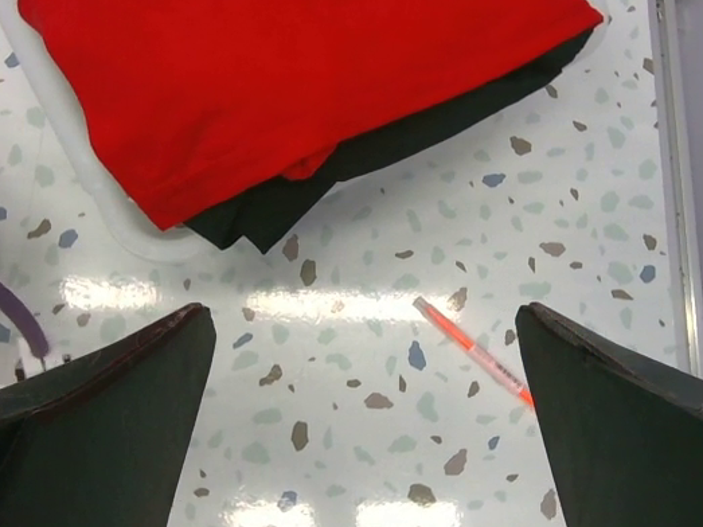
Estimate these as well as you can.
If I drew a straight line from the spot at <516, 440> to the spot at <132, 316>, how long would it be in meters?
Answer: I get 0.300 m.
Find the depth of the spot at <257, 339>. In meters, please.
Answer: That's 0.397 m.
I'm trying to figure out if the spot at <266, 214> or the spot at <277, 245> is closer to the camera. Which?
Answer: It looks like the spot at <266, 214> is nearer.
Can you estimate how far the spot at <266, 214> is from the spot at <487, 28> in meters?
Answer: Roughly 0.165 m.
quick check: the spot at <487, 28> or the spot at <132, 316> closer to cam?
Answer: It looks like the spot at <487, 28> is nearer.
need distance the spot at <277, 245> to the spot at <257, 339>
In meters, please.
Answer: Estimated: 0.073 m.
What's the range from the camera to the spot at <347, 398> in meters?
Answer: The spot at <347, 398> sits about 0.392 m away.
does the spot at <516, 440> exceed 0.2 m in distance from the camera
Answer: Yep.
